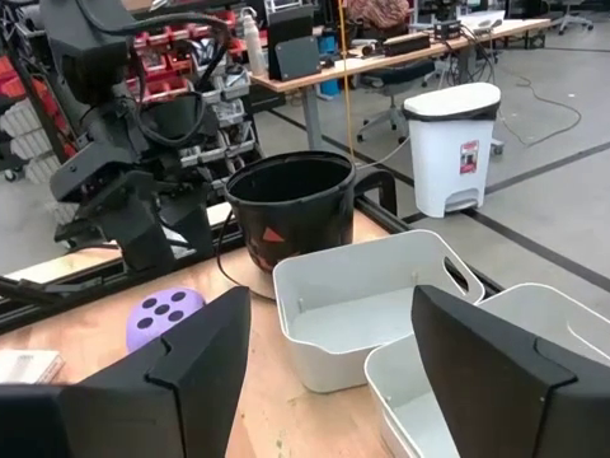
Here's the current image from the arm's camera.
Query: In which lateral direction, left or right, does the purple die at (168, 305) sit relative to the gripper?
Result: Left.
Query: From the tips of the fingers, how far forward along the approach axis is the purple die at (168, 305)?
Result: 29.3 centimeters.
